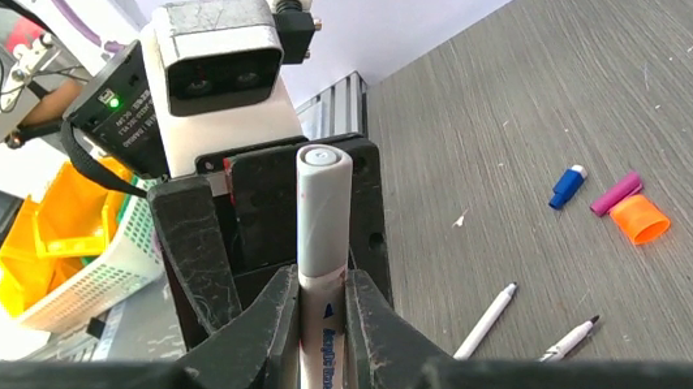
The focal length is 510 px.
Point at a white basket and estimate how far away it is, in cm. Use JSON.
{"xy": [130, 263], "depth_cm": 76.3}
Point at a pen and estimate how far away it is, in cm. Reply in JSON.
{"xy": [481, 327], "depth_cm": 40.0}
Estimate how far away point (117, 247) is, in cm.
73.6
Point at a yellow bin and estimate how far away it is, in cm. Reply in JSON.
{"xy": [74, 220], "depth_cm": 85.2}
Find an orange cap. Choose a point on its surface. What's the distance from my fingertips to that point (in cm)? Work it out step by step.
Where the fingertips would meet: at (322, 277), depth ≈ 14.9 cm
Orange cap: at (637, 216), depth ≈ 36.0 cm
Ahead = object depth - fingertip depth = 36.0 - 14.9 = 21.1 cm
Right of the fingertips ≈ 22.0 cm
Down from the fingertips ≈ -1.8 cm
Distance = √(ahead² + right² + down²) = √(21.1² + 22.0² + (-1.8)²) = 30.5 cm
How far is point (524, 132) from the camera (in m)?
0.502
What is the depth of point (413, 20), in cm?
72.8
